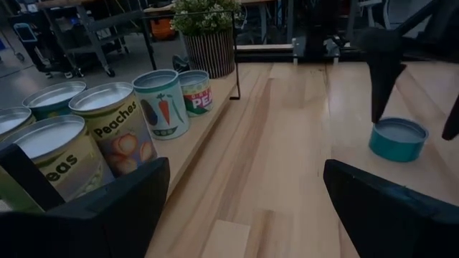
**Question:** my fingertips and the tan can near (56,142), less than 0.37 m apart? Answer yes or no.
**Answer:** yes

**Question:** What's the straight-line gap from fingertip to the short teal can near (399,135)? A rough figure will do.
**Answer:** 12 in

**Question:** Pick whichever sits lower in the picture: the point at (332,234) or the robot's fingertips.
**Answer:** the point at (332,234)

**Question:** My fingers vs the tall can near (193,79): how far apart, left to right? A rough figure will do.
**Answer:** 3 in to the left

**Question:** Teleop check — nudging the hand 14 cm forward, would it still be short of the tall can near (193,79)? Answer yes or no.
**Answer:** yes

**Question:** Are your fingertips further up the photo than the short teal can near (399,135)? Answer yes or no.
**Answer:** no

